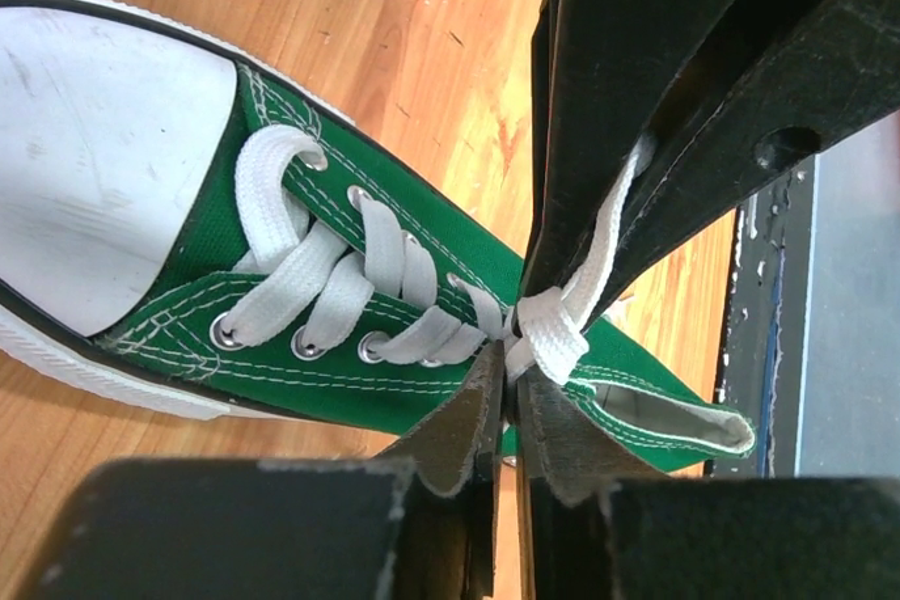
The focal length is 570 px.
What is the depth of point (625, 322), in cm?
29.6
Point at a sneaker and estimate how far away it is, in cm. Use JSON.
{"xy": [214, 262], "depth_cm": 12.2}
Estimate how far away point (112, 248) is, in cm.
10.9
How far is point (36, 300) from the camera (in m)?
0.106
